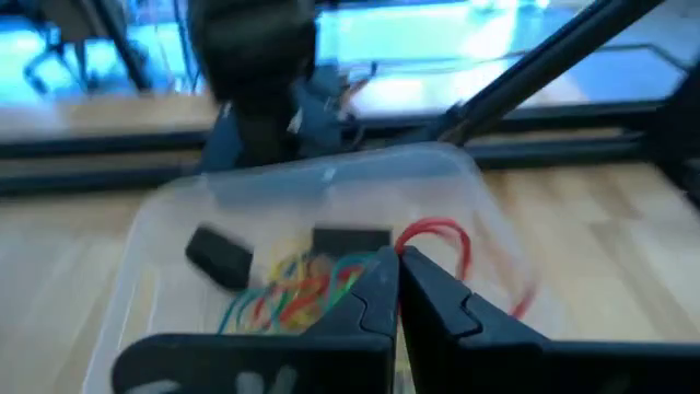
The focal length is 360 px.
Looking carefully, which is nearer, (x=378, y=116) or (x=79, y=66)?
(x=378, y=116)

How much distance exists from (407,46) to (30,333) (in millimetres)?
2286

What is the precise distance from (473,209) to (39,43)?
3.652 metres

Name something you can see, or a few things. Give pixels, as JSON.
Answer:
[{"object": "red rubber band", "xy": [441, 232]}]

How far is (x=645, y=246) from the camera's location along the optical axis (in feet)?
0.880

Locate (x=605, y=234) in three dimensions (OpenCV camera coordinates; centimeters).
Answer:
(19.9, 2.7, 27.7)

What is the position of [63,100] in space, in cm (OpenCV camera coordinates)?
(-35.5, -12.4, 43.0)

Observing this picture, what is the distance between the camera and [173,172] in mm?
319

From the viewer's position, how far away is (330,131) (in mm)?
327

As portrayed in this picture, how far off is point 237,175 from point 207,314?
11.6 cm

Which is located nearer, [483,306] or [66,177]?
[483,306]

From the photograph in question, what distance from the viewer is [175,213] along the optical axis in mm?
307

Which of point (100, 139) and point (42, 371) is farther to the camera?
point (100, 139)

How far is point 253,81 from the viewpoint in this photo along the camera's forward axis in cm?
23.7

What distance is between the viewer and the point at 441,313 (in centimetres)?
6.5

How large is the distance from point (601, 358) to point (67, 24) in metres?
2.739

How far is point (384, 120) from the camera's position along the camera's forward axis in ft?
1.148

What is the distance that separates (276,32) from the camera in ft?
0.731
